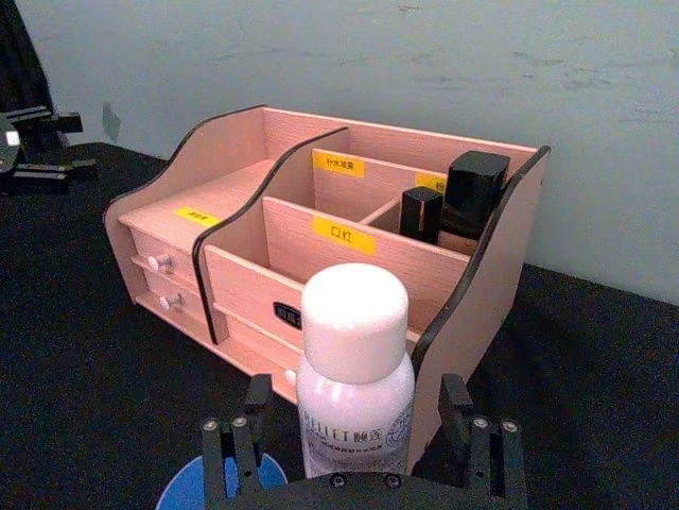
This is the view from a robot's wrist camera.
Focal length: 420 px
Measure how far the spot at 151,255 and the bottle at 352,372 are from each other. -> Going straight from the spot at 151,255 to the bottle at 352,372 covers 10.4 inches.
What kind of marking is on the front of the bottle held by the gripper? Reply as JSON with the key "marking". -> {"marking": "printed text"}
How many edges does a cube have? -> A cube has twelve edges.
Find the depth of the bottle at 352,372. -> From where the picture was taken, the bottle at 352,372 is about 5.2 inches away.
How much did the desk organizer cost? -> Can't tell from the photo.
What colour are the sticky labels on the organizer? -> The labels on the organizer are yellow.
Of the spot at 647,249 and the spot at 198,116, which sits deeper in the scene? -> Between the spot at 198,116 and the spot at 647,249, the one that lies farther from the camera is the spot at 198,116.
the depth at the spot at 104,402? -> The distance between the lens and the spot at 104,402 is 11.1 inches.
